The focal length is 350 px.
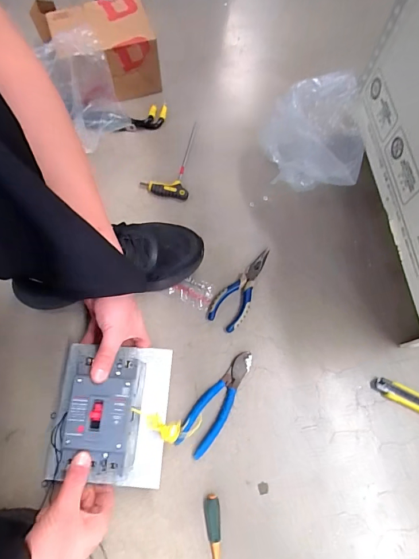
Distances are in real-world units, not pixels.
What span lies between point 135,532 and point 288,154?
63.5 cm

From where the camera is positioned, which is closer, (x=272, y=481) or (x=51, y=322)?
(x=272, y=481)

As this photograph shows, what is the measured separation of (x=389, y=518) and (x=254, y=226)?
0.480 m

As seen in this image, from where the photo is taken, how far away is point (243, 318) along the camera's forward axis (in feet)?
1.846

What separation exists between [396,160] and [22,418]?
663 millimetres

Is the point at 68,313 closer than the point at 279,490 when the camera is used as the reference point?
No

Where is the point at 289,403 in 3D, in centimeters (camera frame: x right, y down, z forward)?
(12.2, 19.0, 53.4)

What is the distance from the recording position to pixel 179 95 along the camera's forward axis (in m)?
0.735

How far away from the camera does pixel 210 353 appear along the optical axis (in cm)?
55.0

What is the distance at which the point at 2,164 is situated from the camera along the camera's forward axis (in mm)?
187

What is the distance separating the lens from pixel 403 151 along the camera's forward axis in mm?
489

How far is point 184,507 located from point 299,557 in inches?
6.52

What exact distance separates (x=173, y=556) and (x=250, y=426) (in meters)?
0.193

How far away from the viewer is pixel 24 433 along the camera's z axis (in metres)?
0.508

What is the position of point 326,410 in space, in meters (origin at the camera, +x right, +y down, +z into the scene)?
(0.178, 0.198, 0.531)

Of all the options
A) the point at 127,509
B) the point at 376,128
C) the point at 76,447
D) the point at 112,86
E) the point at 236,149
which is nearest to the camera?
the point at 76,447

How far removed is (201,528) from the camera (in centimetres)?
47.0

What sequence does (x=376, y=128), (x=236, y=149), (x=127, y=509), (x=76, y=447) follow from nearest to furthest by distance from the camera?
(x=76, y=447), (x=127, y=509), (x=376, y=128), (x=236, y=149)

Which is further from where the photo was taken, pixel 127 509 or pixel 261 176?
pixel 261 176

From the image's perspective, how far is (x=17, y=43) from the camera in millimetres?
306

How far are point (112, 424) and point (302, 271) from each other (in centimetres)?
37.8

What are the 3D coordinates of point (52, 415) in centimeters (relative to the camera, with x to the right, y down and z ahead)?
(-23.1, 20.1, 51.6)

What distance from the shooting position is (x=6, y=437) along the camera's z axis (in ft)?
1.663
